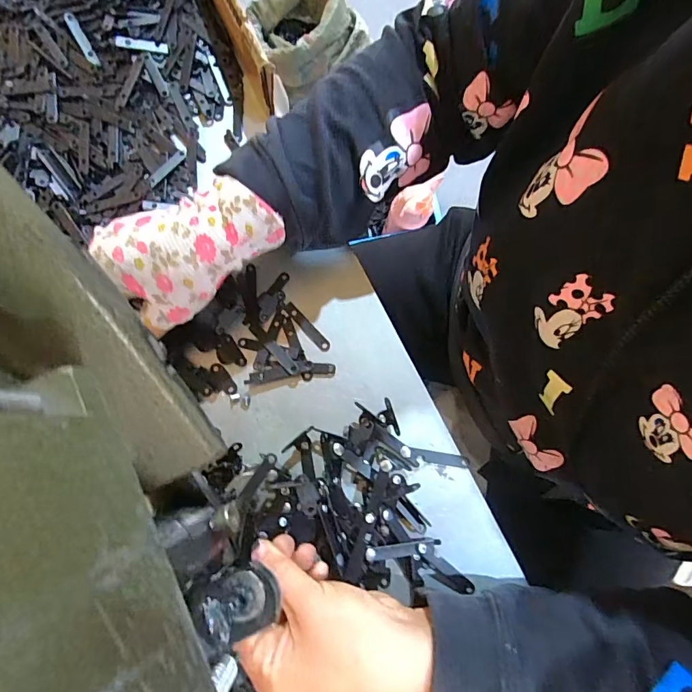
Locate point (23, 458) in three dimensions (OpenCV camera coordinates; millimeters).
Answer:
(-57, 20, 77)

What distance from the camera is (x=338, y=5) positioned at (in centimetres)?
108.2

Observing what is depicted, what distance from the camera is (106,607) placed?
0.08 m

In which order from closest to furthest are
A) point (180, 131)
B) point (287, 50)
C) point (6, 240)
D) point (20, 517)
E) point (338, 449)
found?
point (20, 517), point (6, 240), point (338, 449), point (180, 131), point (287, 50)

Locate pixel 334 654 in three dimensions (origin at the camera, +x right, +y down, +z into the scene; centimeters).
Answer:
(-0.6, 15.8, 22.2)

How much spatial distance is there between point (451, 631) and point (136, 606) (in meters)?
0.21

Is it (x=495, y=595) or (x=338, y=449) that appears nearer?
(x=495, y=595)

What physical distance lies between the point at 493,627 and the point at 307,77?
4.350 ft

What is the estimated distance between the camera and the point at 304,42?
1.11 metres

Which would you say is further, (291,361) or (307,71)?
(307,71)

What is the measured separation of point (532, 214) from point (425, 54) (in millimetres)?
130

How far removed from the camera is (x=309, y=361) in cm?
34.2

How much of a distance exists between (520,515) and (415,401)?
0.801ft

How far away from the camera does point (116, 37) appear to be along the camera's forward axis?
15.19 inches

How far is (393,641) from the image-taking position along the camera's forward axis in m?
0.23

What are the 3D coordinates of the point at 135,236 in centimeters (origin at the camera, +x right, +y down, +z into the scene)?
(-13.3, -6.9, 27.3)

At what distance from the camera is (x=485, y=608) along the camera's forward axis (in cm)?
25.0

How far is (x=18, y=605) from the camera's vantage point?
62 mm

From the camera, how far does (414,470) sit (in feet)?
1.06

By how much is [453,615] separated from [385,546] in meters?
0.07

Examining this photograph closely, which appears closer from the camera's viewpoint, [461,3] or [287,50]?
[461,3]

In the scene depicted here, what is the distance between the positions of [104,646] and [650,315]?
0.838ft

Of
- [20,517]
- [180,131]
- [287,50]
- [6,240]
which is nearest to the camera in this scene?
[20,517]
